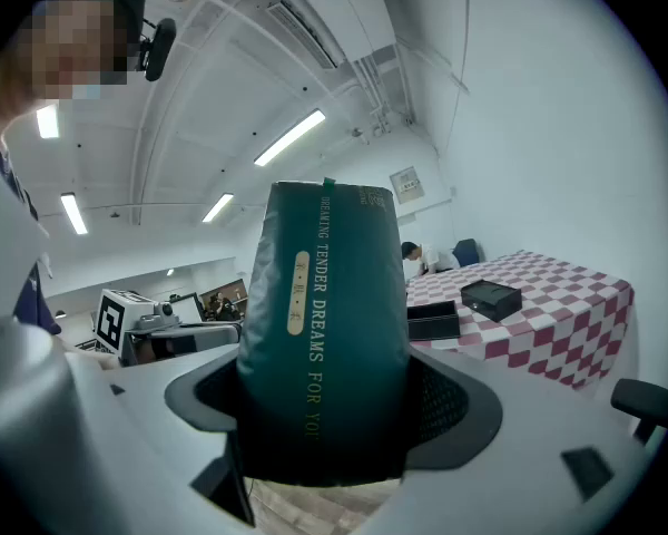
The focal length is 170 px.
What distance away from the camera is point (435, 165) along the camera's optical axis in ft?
7.713

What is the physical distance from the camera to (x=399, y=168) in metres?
2.657

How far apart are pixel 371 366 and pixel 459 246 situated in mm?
2725

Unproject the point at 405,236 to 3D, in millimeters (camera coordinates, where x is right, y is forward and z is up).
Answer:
(1317, 2929, 555)

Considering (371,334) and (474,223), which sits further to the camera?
(474,223)

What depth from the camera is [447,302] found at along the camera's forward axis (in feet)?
1.959

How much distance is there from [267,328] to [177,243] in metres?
5.019

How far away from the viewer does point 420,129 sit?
2279 mm

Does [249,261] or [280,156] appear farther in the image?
[249,261]

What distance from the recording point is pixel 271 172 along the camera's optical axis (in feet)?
9.984

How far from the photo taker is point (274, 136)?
221.5 centimetres

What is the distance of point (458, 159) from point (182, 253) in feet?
18.700

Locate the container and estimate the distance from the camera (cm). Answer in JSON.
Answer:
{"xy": [433, 323], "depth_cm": 52.6}

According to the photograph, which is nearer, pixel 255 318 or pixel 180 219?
pixel 255 318

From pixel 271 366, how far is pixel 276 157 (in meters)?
3.546

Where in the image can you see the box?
[490,299]

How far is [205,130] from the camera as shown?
1563mm

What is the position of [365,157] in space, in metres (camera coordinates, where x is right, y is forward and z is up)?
(0.629, 2.851, 2.096)

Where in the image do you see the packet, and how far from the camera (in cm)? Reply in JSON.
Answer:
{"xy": [326, 338], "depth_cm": 7.4}

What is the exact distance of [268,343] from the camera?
7.2cm
